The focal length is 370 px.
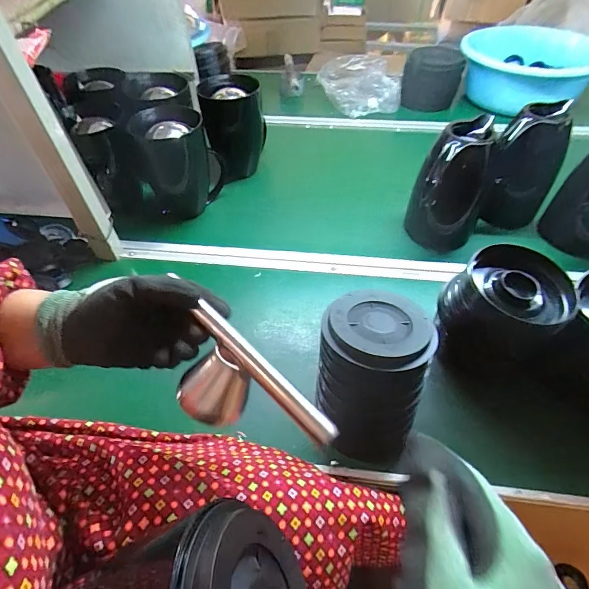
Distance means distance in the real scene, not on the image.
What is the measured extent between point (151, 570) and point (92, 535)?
4.16 inches

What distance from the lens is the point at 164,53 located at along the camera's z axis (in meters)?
0.935

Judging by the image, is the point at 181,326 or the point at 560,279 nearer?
the point at 181,326

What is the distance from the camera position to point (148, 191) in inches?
29.08

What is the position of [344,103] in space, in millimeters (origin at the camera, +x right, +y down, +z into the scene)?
(145, -556, 1078)

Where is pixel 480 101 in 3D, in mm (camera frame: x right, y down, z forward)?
(545, -565, 1083)

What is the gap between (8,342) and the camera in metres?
0.306

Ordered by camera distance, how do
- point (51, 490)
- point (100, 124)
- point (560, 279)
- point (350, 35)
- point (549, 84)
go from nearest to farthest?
point (51, 490)
point (560, 279)
point (100, 124)
point (549, 84)
point (350, 35)

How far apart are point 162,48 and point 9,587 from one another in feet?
3.550

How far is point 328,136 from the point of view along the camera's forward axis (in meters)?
1.005

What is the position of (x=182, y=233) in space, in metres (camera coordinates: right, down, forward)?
(-0.242, -0.131, 0.798)

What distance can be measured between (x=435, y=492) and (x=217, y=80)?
0.850 metres

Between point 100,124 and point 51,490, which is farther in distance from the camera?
point 100,124

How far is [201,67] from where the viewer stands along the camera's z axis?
1.055 m

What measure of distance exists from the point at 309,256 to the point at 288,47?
152.2cm

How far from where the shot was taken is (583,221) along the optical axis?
2.108 ft

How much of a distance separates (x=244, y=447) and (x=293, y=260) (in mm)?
374

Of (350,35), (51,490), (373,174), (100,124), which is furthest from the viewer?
(350,35)

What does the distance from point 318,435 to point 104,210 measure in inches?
22.31

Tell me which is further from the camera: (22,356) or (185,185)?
(185,185)

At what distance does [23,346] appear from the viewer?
311mm

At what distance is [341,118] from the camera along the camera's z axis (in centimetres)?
106.3

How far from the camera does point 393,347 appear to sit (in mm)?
376
